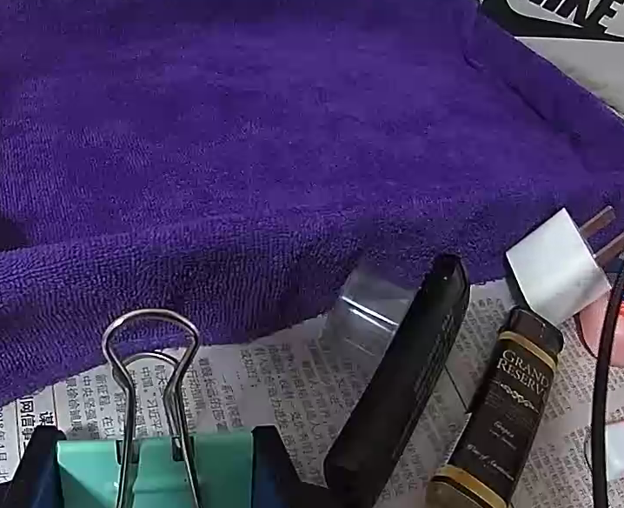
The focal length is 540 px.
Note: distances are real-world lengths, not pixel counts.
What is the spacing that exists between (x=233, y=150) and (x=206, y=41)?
0.107 metres

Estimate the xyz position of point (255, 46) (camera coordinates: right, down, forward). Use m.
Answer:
(-0.025, -0.114, 0.279)

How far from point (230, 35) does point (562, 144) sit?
19.7cm

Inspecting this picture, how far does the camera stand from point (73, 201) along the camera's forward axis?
0.540 ft

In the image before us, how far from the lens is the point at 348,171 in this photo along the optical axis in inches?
8.18

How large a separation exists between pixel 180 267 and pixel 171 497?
0.051 metres

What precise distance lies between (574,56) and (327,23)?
209 mm

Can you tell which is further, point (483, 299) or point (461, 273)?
point (483, 299)

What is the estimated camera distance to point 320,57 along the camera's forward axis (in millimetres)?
284

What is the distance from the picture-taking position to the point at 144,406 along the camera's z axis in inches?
4.91

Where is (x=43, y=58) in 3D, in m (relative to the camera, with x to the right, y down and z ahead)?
(-0.125, -0.100, 0.226)

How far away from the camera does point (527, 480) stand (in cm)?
13.5

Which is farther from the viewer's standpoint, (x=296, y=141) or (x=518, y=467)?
(x=296, y=141)

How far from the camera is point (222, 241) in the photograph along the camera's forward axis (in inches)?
4.80

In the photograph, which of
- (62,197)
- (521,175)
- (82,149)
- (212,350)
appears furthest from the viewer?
(521,175)

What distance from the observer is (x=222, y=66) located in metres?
0.254

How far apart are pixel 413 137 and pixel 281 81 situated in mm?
69

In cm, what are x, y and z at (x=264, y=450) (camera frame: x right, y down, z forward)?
(-0.8, 3.9, 10.2)

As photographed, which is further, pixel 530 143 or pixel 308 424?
pixel 530 143

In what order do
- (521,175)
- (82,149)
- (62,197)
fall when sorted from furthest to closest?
(521,175) → (82,149) → (62,197)

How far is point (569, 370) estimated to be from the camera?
0.169 meters

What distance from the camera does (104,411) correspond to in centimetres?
12.1

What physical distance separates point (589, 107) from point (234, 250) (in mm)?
248
